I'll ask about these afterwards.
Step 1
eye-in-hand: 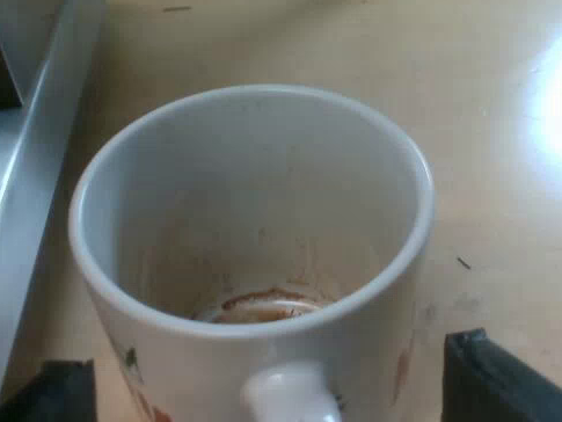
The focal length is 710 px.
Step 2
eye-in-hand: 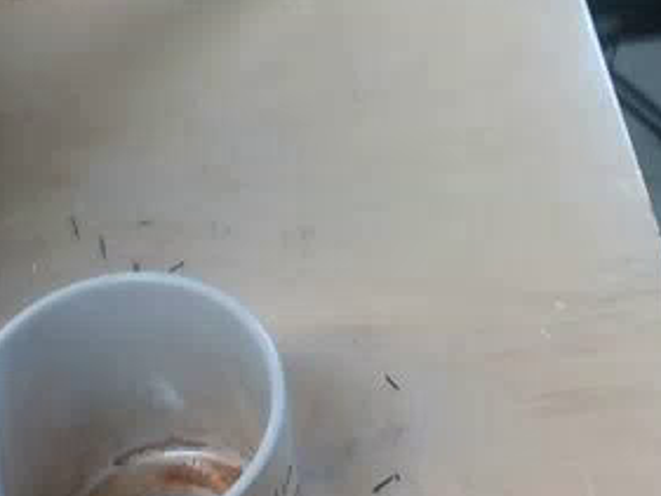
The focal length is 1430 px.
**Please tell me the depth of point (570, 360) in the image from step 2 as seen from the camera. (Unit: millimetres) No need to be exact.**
around 470mm

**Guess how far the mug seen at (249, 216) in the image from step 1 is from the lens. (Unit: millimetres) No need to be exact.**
around 215mm

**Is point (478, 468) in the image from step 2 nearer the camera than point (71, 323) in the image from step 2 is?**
no

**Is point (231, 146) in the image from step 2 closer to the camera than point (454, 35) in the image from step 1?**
no

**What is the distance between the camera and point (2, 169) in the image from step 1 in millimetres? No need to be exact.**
around 238mm

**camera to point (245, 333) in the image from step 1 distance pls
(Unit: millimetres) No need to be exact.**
around 133mm

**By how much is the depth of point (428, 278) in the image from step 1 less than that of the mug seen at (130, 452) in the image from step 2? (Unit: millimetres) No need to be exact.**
171mm

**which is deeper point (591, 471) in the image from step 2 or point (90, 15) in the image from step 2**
point (90, 15) in the image from step 2

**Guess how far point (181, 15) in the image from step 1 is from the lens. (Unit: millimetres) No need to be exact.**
around 414mm

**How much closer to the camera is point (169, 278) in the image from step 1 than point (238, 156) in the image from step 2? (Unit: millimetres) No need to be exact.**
323mm

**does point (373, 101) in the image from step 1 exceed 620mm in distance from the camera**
no

